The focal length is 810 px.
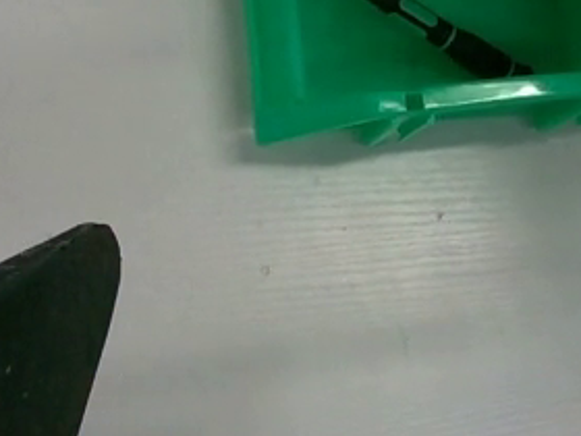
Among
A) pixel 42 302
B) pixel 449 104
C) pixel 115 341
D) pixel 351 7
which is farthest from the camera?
pixel 351 7

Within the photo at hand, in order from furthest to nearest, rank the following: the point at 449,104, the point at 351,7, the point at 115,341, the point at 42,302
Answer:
1. the point at 351,7
2. the point at 115,341
3. the point at 449,104
4. the point at 42,302

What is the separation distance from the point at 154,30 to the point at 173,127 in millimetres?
46

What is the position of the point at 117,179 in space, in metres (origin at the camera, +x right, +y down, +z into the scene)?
(-0.074, -0.017, 0.363)

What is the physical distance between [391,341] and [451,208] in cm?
6.8

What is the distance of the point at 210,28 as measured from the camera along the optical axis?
0.377m

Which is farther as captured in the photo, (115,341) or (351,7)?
(351,7)

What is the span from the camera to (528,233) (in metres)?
0.383

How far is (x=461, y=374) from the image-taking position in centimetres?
37.1

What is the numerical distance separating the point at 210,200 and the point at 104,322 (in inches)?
8.51

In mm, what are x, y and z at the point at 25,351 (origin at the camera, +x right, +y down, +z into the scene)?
(-37, 18, 120)

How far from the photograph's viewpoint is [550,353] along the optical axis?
377 mm

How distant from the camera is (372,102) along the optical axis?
303 mm

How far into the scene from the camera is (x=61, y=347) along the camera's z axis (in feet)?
0.433

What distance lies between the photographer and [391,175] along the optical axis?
378 millimetres

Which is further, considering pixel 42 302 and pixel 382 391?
pixel 382 391

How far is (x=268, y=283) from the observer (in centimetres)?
36.5

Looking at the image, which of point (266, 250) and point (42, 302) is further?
point (266, 250)

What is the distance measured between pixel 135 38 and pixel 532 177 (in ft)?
0.650

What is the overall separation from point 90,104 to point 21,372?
0.261 meters

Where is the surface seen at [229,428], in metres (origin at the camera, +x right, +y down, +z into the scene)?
(-0.025, 0.088, 0.356)

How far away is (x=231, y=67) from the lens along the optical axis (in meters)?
0.376

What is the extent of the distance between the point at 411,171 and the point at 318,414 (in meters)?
0.117
